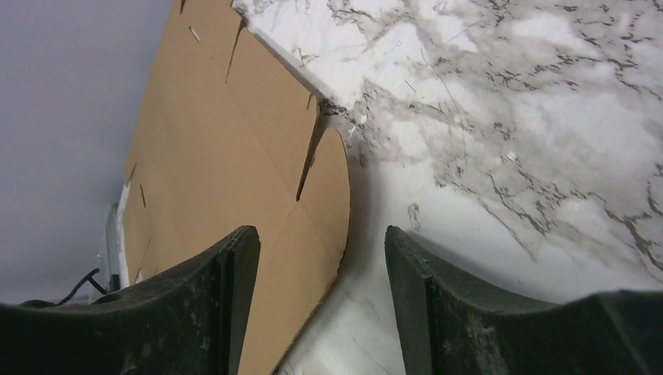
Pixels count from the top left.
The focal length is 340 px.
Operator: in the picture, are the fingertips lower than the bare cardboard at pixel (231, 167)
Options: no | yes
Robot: yes
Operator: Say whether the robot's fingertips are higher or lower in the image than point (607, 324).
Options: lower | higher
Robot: higher
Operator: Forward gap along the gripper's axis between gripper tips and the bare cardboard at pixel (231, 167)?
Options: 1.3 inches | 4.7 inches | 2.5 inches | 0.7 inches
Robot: 4.7 inches
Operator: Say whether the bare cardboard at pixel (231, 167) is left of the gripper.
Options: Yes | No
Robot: Yes
